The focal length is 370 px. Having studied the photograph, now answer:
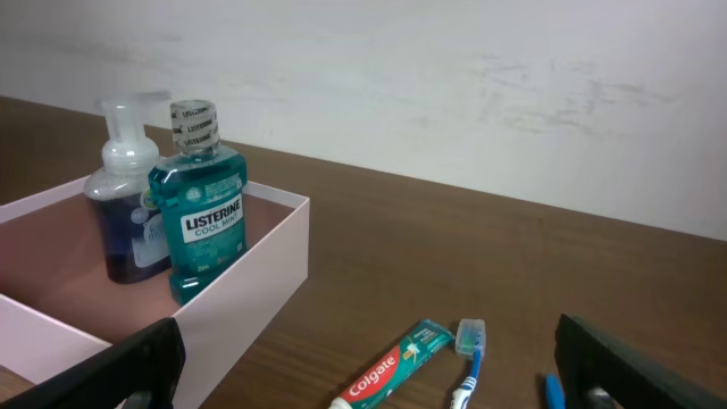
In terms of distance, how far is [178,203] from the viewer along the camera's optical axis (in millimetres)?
275

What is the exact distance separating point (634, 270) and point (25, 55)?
45.09 inches

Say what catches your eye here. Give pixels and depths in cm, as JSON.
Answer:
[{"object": "tube", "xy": [391, 366], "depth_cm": 27.6}]

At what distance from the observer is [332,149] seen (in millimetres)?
659

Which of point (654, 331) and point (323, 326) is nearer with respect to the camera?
point (323, 326)

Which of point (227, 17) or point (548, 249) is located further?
point (227, 17)

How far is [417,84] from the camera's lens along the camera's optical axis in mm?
569

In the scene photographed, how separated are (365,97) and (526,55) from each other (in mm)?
243

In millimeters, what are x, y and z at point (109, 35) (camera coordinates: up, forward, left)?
(313, 683, 469)

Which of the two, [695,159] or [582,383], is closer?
[582,383]

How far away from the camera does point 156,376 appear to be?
84 mm

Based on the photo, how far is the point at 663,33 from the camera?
0.46m

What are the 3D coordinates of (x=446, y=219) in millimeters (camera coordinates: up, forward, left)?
(-24, 520, -122)

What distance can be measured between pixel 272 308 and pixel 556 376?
24.5cm

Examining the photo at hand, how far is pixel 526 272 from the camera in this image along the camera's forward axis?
1.402 feet

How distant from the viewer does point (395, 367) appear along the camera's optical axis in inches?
10.88

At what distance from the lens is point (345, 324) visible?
12.97 inches

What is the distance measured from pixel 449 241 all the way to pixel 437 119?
0.21m
